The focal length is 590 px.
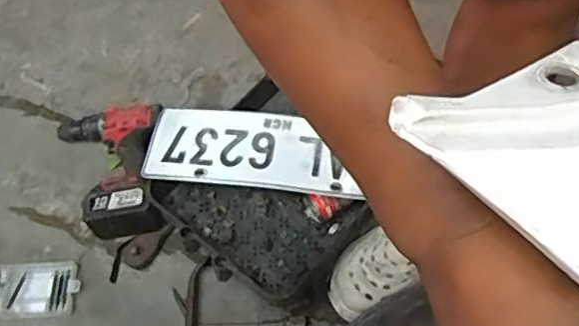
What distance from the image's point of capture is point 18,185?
102.2cm

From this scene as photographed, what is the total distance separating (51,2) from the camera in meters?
1.239

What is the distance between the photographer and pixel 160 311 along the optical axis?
90.5cm

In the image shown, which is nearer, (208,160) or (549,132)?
(549,132)

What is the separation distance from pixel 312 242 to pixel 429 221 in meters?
0.615

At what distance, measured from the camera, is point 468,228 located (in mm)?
278

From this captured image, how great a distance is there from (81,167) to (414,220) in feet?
2.810

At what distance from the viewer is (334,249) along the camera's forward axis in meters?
0.893

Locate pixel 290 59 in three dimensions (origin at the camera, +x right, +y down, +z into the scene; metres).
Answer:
(0.001, -0.049, 0.283)

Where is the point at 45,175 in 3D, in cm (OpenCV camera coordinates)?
(-42.4, 2.2, 102.7)

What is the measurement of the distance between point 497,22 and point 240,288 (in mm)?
524

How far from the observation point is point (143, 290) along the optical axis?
0.920 meters

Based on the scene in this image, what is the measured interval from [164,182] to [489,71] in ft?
1.643

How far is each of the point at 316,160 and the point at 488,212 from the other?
617 millimetres

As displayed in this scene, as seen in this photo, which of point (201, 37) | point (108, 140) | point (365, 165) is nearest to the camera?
point (365, 165)

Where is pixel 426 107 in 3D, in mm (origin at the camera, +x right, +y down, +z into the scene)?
(54, -22, 232)

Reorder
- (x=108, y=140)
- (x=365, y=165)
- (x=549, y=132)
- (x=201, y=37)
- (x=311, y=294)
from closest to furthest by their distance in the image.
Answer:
(x=549, y=132) → (x=365, y=165) → (x=311, y=294) → (x=108, y=140) → (x=201, y=37)

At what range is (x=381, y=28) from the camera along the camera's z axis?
28.3 centimetres

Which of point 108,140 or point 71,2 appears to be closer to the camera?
point 108,140

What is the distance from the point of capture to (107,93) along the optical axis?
1131mm

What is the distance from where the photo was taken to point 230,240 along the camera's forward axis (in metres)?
0.895

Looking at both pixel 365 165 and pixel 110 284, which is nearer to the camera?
pixel 365 165

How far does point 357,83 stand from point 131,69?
3.089 ft
